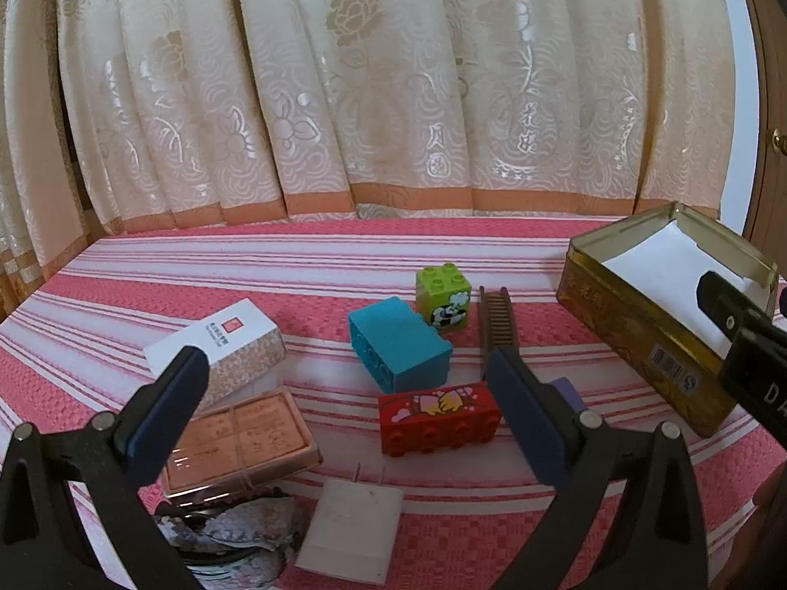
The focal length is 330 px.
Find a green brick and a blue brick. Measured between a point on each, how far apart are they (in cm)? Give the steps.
Green brick: pixel (442, 283), depth ≈ 21.9 cm
Blue brick: pixel (399, 349), depth ≈ 18.3 cm
Gap in the image plane ≈ 4.9 cm
Depth gap = 21.9 − 18.3 = 3.6 cm
Distance = √(gap in the image plane² + depth gap²) = √(4.9² + 3.6²) = 6.1 cm
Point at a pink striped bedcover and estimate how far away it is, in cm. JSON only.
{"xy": [493, 497], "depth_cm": 11.9}
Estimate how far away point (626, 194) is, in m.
0.346
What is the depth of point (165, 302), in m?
0.304
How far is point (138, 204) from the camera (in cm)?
46.5
